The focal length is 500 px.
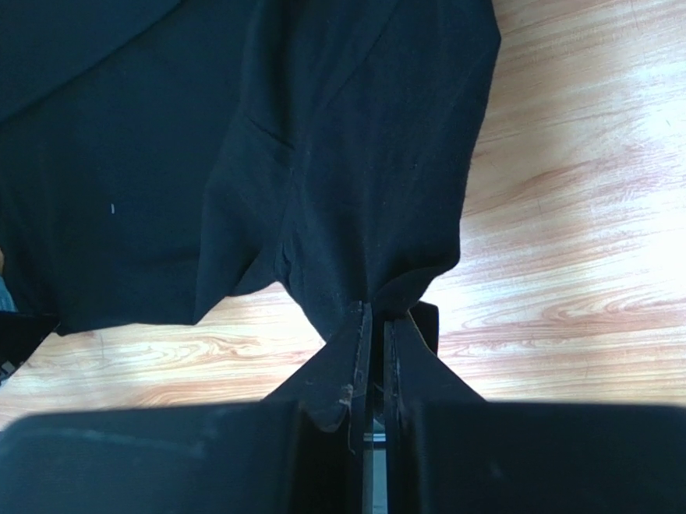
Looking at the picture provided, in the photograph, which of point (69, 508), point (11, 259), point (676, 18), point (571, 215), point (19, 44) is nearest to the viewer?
point (69, 508)

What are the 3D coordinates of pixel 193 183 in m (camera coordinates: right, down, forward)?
(-0.118, -0.059, 0.409)

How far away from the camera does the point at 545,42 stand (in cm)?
26.8

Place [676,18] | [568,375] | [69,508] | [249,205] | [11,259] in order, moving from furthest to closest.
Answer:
[11,259]
[249,205]
[568,375]
[676,18]
[69,508]

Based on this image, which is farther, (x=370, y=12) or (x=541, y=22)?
(x=370, y=12)

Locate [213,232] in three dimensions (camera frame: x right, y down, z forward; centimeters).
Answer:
(-9.8, -1.9, 39.6)

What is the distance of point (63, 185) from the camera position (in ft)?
1.571

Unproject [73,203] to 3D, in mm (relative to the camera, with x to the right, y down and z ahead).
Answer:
(-247, -49, 481)

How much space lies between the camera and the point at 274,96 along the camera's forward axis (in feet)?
1.124

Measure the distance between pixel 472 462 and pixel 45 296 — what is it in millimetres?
598

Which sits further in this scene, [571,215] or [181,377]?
[181,377]

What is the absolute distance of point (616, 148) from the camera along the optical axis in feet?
0.883

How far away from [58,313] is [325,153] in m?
0.370

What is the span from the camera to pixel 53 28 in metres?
0.418

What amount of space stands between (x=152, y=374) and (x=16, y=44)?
320 mm

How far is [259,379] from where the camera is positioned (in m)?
0.454

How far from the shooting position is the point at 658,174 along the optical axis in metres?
0.264

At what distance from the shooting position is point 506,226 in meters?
0.312

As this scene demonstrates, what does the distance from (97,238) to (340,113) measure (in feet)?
0.937

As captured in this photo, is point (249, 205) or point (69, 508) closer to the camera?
point (69, 508)

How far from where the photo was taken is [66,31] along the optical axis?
0.413 meters

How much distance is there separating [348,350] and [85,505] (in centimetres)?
7.2

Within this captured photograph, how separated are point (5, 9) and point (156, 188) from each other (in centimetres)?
19.4
